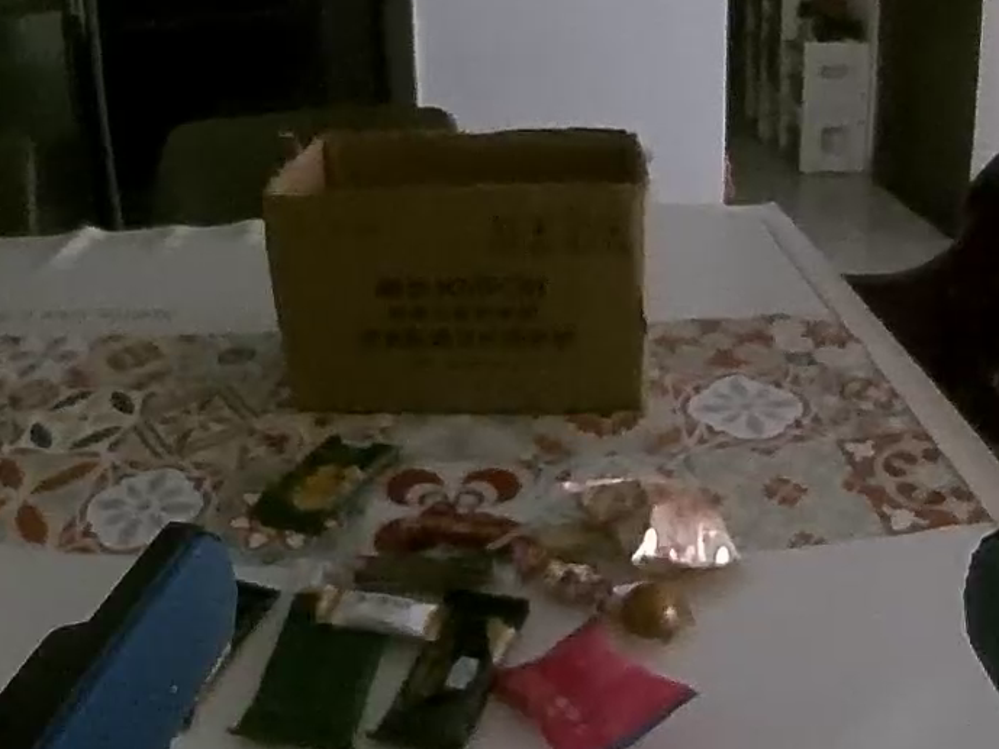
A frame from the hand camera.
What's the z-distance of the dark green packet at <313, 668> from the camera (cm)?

33.5 cm

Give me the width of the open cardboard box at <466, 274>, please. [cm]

22.7 cm

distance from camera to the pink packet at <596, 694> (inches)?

12.2 in

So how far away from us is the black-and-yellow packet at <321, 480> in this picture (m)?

0.466 m

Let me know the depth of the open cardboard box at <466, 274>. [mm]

520 mm

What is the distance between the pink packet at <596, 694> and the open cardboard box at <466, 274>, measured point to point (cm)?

27.3 cm

